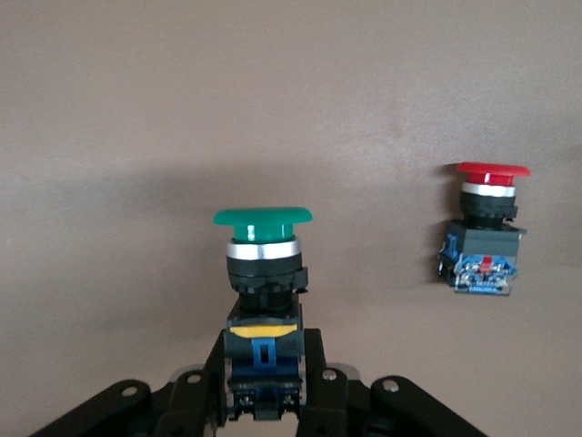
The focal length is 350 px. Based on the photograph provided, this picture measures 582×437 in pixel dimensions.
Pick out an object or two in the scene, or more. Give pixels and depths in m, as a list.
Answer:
- red-capped button (486,227): 0.206 m

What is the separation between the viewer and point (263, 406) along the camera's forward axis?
0.404ft

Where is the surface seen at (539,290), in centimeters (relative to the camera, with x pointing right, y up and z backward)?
(16.9, -4.8, -23.8)

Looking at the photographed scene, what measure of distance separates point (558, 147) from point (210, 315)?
25.5 centimetres

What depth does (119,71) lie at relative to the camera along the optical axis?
0.221 meters

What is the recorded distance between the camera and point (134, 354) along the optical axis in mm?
250

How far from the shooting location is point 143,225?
0.236 metres

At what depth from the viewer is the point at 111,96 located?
22.4 cm

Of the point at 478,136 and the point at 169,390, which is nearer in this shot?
the point at 169,390

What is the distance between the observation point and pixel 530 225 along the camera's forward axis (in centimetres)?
23.2

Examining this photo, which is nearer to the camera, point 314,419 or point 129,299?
point 314,419

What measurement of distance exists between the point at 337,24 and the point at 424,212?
0.130 meters

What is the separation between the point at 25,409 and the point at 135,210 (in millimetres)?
174

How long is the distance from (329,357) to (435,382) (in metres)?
0.078

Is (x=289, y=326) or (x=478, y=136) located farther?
(x=478, y=136)

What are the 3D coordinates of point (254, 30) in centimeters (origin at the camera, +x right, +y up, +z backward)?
(-2.4, 11.7, -21.6)

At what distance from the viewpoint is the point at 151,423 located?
0.104 meters

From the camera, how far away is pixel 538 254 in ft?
0.769
